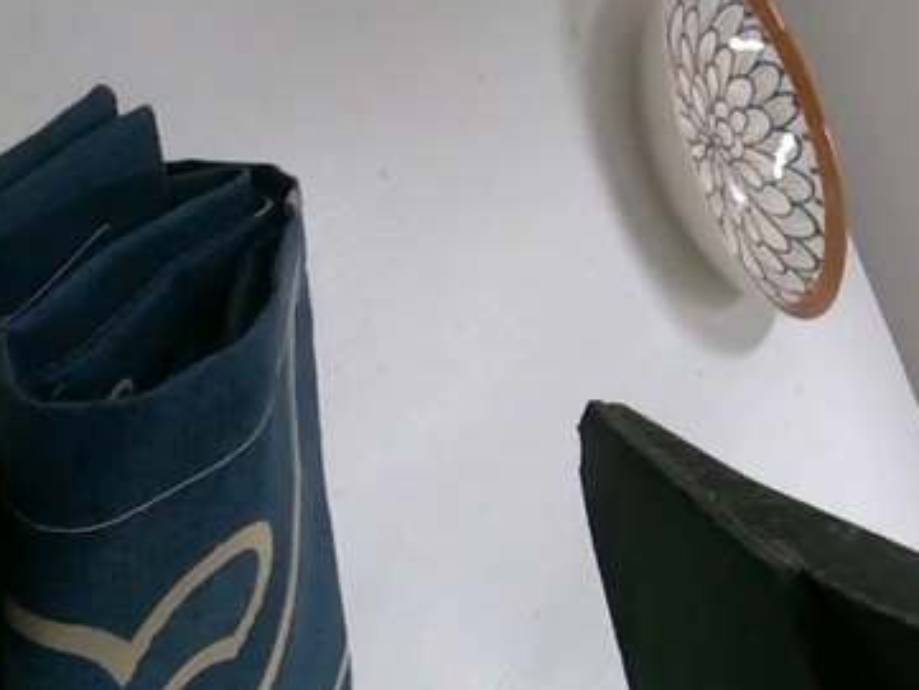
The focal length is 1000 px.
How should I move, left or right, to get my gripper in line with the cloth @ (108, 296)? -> left
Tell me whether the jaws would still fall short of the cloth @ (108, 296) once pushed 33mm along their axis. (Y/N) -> N
